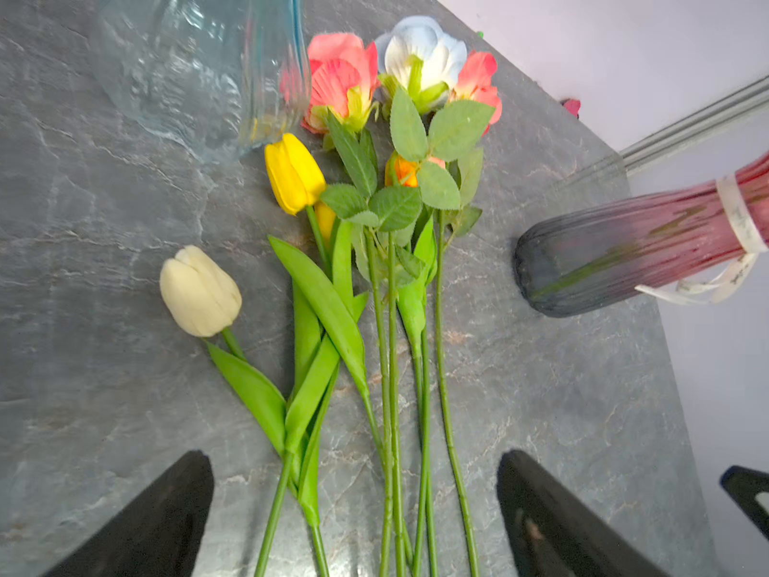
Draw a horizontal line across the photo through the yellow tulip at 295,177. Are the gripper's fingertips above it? no
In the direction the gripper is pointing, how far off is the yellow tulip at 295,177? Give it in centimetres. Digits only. 14.2
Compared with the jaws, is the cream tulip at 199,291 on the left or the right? left
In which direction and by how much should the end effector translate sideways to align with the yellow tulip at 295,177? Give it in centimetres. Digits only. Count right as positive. -3.3
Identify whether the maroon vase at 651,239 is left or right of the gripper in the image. right
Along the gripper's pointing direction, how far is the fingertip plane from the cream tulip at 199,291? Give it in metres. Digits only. 0.080
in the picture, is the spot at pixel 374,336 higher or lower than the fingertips higher
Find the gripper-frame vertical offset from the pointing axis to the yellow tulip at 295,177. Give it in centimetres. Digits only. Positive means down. -5.3
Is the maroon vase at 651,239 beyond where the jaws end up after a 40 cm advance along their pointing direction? no
